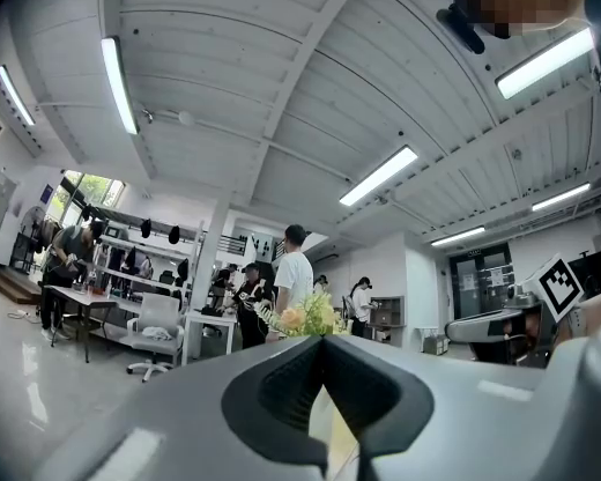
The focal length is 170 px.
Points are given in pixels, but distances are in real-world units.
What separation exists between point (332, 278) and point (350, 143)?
14.429 feet

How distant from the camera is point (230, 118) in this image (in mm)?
1891

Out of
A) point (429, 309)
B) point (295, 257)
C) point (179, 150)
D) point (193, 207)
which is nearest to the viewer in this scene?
point (295, 257)

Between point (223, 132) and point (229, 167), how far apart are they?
0.698 m

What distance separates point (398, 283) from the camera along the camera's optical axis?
3.527m

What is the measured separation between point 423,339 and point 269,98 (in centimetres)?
513.8

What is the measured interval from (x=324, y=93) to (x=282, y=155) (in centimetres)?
106.9

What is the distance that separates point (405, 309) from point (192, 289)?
4092 millimetres

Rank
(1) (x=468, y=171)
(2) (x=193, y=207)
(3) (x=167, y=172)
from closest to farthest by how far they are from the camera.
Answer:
(1) (x=468, y=171), (3) (x=167, y=172), (2) (x=193, y=207)

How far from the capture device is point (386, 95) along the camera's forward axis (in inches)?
53.11

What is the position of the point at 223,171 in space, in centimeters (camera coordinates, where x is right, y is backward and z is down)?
(-134.3, -285.7, -119.0)

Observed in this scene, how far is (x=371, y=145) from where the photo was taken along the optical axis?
1.982 m

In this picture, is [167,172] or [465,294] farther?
[465,294]

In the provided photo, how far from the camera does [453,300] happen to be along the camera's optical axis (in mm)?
4002

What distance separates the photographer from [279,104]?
1509 mm

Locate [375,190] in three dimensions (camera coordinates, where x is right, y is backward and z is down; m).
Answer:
(1.265, -2.776, -0.884)

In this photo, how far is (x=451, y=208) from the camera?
2.768 meters

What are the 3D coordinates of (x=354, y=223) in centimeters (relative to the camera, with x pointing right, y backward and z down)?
(112.6, -354.8, -36.3)

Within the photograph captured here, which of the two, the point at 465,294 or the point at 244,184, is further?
the point at 465,294

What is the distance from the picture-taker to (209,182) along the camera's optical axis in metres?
3.132

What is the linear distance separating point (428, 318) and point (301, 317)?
4690 mm

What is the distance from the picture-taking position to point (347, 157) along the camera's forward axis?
226.1cm

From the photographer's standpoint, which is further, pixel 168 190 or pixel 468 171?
pixel 168 190
